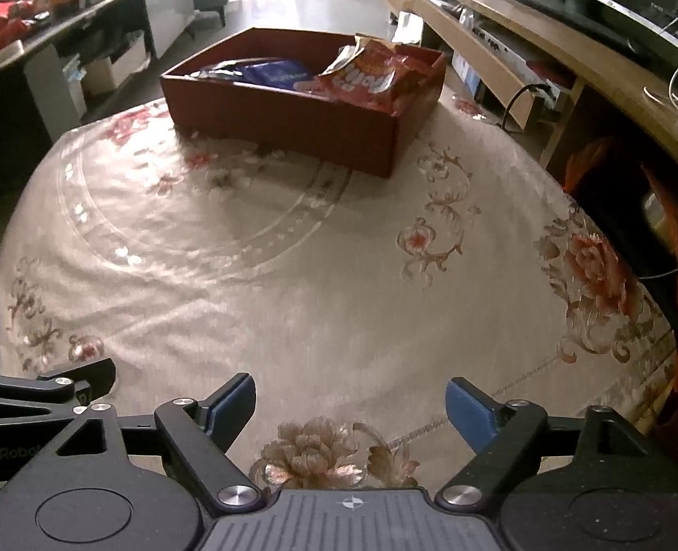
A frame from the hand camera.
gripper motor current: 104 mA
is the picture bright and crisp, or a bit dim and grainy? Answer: it's a bit dim and grainy, with a soft sheen of light on the cloth.
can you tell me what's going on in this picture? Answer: a dark robot gripper is held open over a table with a flowery cloth, with a reddish-brown open box holding a few shiny packets at the far end.
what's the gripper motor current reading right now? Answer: the gripper motor current reads 104 mA.
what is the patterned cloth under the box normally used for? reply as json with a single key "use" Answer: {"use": "covering and decorating a table"}
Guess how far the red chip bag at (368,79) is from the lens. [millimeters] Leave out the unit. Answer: 300
